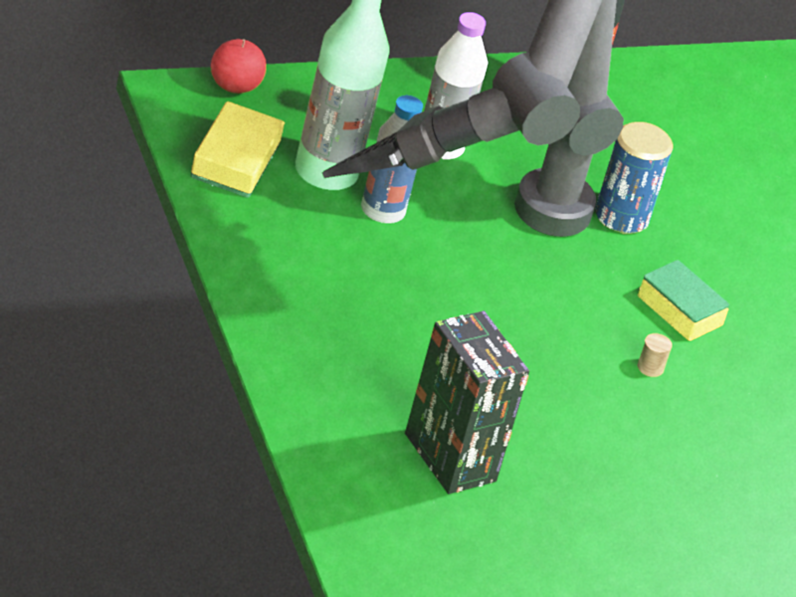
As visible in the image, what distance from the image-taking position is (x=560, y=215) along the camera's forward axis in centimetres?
419.6

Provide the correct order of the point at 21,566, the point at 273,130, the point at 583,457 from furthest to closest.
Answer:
the point at 21,566 → the point at 273,130 → the point at 583,457

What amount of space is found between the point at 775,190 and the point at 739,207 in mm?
64

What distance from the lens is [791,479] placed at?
398.7cm

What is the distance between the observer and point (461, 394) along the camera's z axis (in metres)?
3.793

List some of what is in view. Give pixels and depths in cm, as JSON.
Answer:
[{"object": "box", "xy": [466, 401], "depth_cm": 378.7}, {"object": "sponge", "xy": [237, 149], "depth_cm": 416.8}]

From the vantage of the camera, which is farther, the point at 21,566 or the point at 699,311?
the point at 21,566

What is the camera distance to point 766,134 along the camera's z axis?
4.444 m

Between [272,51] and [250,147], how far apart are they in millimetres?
1598

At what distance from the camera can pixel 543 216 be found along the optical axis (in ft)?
13.775

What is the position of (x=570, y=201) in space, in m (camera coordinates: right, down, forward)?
(0.201, -0.113, 4.208)

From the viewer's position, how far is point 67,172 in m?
5.439

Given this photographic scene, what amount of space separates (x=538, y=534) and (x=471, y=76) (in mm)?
629

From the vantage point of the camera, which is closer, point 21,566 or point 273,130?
point 273,130

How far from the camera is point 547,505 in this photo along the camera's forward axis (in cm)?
388.0

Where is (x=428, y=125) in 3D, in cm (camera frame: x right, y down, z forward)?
(3.3, -18.9, 394.8)

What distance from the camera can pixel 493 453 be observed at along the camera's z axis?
151.62 inches

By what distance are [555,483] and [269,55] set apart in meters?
1.967
